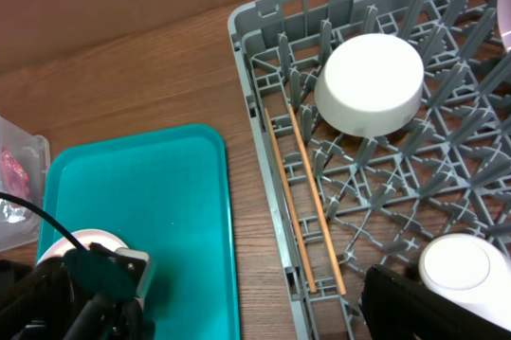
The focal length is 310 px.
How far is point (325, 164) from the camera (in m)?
0.396
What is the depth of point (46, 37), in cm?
58.2
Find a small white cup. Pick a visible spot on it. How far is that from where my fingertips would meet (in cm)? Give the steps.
Where the fingertips would meet: pixel (215, 281), depth ≈ 9.5 cm
Small white cup: pixel (369, 83), depth ≈ 32.5 cm
Ahead = object depth − fingertip depth = 32.5 − 9.5 = 23.0 cm
Right of the fingertips ≈ 16.3 cm
Down from the fingertips ≈ -12.5 cm
Straight-line distance = √(ahead² + right² + down²) = √(23.0² + 16.3² + (-12.5)²) = 30.8 cm
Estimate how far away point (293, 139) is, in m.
0.418
